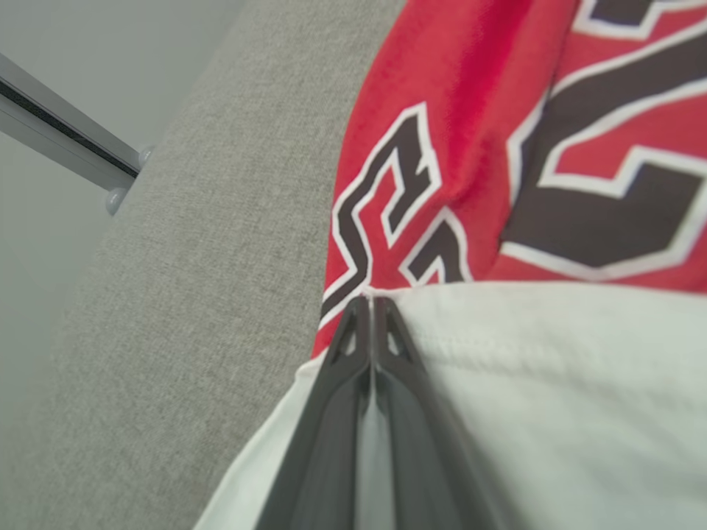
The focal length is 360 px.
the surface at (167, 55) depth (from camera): 0.47 m
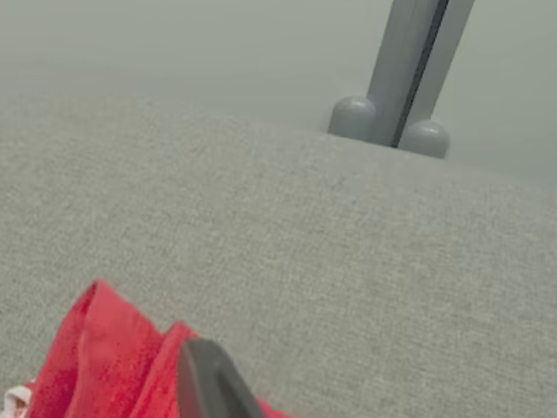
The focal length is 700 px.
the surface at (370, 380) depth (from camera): 0.26 m
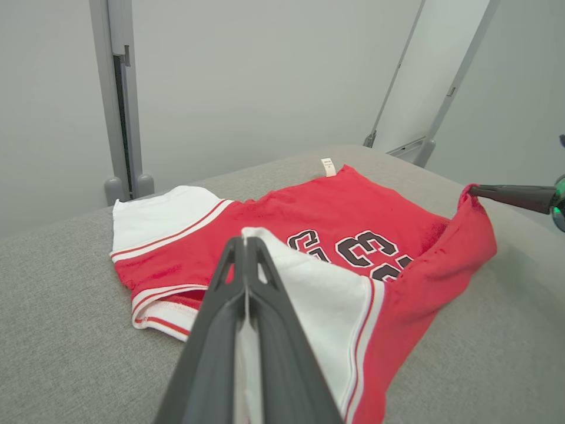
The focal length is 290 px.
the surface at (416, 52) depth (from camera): 1.16 m
